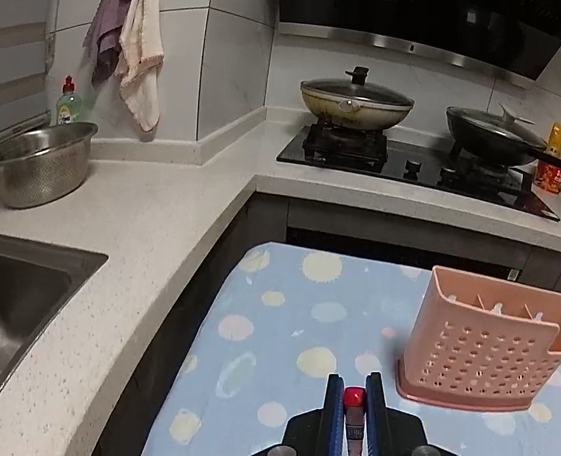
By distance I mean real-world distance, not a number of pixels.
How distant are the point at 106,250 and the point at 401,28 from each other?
1052mm

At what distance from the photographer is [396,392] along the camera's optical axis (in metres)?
0.373

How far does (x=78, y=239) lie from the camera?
1.691 feet

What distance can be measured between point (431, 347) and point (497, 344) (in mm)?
69

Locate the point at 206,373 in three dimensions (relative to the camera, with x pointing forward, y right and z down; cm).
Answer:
(38.3, -8.8, 15.8)

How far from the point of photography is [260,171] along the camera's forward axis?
80.4cm

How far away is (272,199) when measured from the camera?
820mm

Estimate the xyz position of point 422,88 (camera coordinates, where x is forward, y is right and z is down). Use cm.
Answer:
(116.2, 47.1, -50.9)

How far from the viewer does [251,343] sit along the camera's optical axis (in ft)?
1.405

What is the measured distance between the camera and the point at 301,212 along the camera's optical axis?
32.41 inches

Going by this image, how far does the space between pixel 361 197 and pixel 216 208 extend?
0.316m

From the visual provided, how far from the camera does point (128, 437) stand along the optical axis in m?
0.340

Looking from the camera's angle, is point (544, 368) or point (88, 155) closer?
point (544, 368)

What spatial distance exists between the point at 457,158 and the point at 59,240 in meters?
1.053

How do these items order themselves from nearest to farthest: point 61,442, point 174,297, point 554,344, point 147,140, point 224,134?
point 61,442, point 554,344, point 174,297, point 147,140, point 224,134

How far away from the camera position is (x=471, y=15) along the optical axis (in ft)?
2.898

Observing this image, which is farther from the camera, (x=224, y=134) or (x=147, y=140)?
(x=224, y=134)

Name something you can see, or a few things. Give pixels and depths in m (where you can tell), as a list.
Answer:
- red chopstick (354, 442)
- holder (485, 346): 0.305 m
